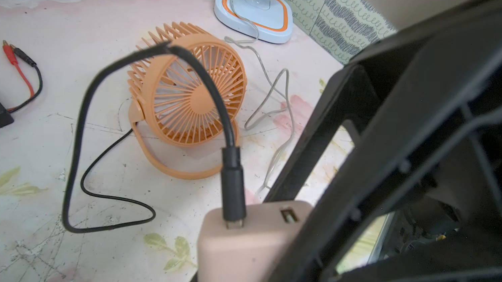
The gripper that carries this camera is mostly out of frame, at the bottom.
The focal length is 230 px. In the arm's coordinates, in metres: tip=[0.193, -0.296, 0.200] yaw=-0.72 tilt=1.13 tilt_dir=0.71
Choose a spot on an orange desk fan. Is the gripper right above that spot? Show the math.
Orange desk fan: at (173, 104)
Spot straight below the gripper: (264, 275)
Error right in the picture ~ -0.076 m
Error up in the picture ~ 0.167 m
Picture right, in the arm's axes = (cos(yaw), sin(yaw)) = (cos(-0.72), sin(-0.72)) = (0.752, -0.659)
Picture up, in the arm's axes = (-sin(yaw), cos(yaw)) = (0.659, 0.752)
Move = error right * picture right + error up * picture up = -0.076 * (0.752, -0.659) + 0.167 * (0.659, 0.752) = (0.053, 0.176) m
New position = tip + move = (0.193, -0.296) + (0.053, 0.176) = (0.246, -0.120) m
Length of the move = sqrt(0.053**2 + 0.176**2) = 0.184 m
Lined up (within 0.02 m)? 0.184 >= 0.02, so no
